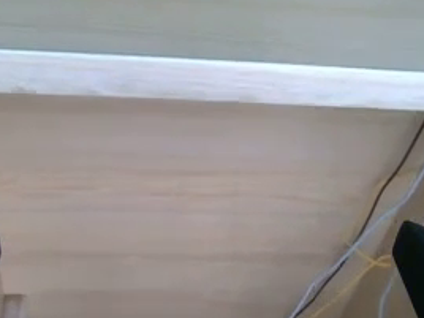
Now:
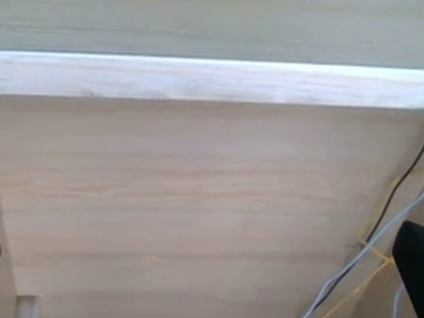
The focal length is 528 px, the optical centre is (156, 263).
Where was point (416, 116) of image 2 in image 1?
[402, 117]
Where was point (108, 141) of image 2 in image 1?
[92, 140]
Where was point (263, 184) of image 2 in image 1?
[249, 184]
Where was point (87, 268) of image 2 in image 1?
[74, 267]
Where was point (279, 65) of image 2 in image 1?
[220, 63]
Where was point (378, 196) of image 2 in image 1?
[365, 198]
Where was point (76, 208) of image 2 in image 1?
[61, 206]
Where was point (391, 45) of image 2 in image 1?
[337, 44]
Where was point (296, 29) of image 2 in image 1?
[242, 27]
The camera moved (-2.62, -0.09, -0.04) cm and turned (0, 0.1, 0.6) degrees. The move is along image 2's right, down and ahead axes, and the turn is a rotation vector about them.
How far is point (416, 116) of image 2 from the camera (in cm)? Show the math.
In image 1: (402, 117)
Lens distortion: too large to triangulate
Depth ≈ 77.9 cm
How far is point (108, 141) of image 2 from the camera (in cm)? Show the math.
In image 1: (92, 140)
Lens distortion: small
Without the rotation = (92, 140) rotated by (0, -0.1, -0.6) degrees = (90, 141)
Disparity in x = 90 − 108 = -18 px
Pixels from centre = 90 − 156 = -66 px
Depth = (focal length × move right − pixels from centre × move ahead) / disparity = (528 × (-2.62) − (-66) × (-0.04)) / (-18) = (-1383.36 − 2.64) / (-18) = -1386 / (-18) = 77.0 cm
